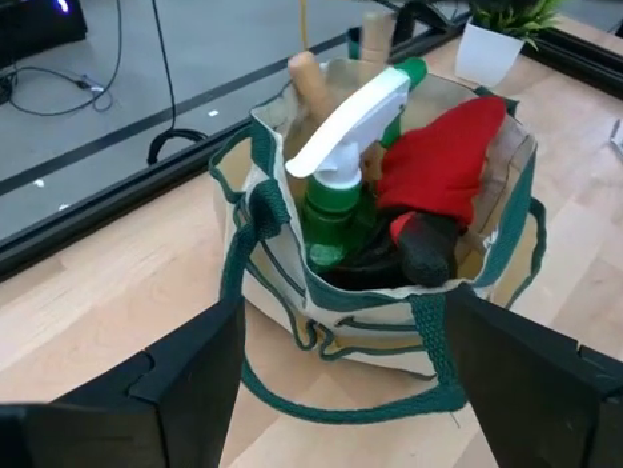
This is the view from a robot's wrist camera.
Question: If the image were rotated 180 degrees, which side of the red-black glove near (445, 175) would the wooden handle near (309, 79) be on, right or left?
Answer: right

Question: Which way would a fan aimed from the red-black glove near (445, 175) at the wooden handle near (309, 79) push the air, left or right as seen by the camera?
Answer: left

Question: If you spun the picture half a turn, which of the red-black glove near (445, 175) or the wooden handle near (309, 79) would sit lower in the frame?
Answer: the wooden handle

